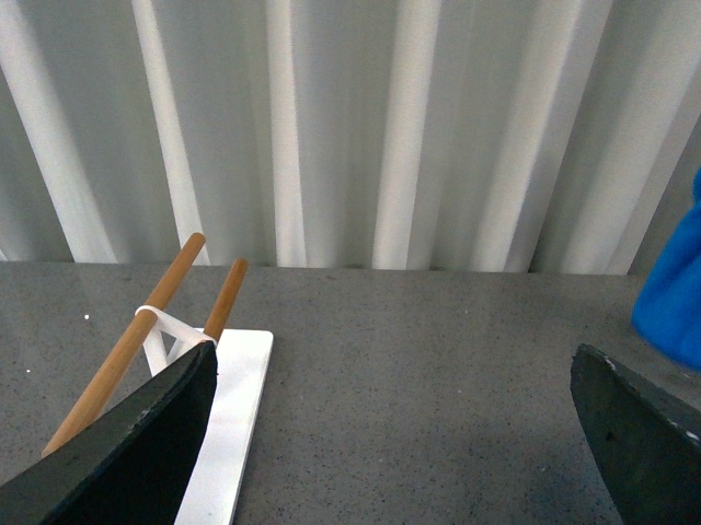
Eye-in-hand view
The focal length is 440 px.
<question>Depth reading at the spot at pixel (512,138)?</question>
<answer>0.570 metres</answer>
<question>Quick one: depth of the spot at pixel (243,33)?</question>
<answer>0.519 metres</answer>
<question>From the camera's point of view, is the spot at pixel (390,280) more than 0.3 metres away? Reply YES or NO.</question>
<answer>YES</answer>
